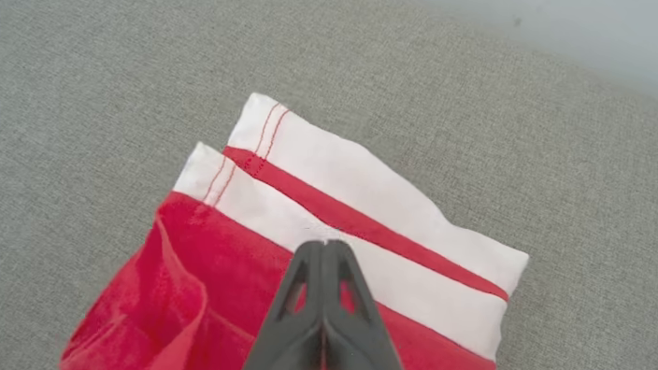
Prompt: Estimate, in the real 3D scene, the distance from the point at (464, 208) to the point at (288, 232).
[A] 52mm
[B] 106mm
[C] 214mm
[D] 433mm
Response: B

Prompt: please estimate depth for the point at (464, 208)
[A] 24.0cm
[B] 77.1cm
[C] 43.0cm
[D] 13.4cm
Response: A

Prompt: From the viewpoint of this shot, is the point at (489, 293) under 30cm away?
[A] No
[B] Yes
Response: B

